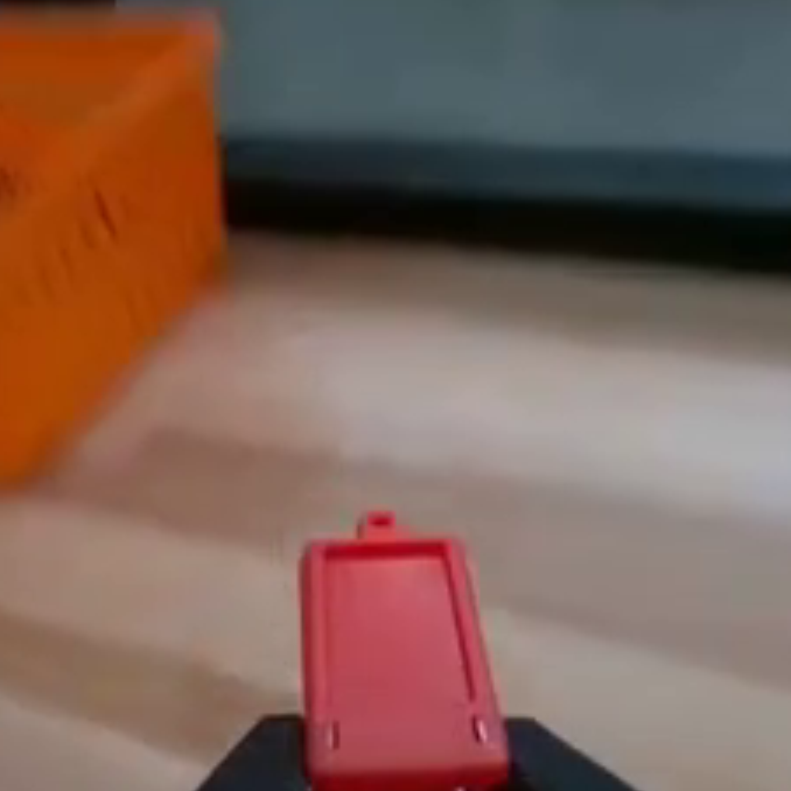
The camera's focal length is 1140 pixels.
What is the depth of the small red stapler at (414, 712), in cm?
9.9
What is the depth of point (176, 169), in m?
0.251
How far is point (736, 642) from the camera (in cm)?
18.0
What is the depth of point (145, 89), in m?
0.235
